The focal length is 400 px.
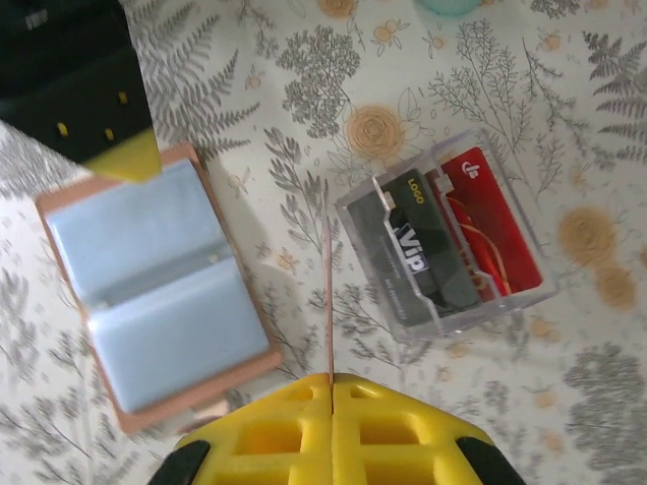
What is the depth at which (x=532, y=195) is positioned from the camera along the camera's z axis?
0.944 feet

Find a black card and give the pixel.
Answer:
(430, 243)

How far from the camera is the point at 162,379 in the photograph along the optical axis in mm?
239

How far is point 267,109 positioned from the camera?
278 millimetres

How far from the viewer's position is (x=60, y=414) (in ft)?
0.792

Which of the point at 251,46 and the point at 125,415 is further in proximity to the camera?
the point at 251,46

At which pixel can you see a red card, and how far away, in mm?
(496, 233), 225 mm

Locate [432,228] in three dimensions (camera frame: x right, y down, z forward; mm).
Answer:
(64, -8, 231)

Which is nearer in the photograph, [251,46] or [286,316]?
[286,316]

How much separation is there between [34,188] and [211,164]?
0.375 feet

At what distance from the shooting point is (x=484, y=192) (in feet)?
0.738

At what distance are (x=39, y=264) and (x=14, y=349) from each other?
0.053 m

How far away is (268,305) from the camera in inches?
10.27

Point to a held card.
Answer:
(330,304)

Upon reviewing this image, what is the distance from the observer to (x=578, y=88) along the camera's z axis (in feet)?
0.993

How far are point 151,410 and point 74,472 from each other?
0.194ft

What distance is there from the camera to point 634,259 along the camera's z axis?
28.9 centimetres

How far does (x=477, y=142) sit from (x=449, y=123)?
7.3 cm

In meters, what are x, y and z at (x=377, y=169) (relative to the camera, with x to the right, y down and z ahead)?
(0.038, -0.052, 0.280)

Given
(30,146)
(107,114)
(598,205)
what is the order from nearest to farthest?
(107,114) < (30,146) < (598,205)
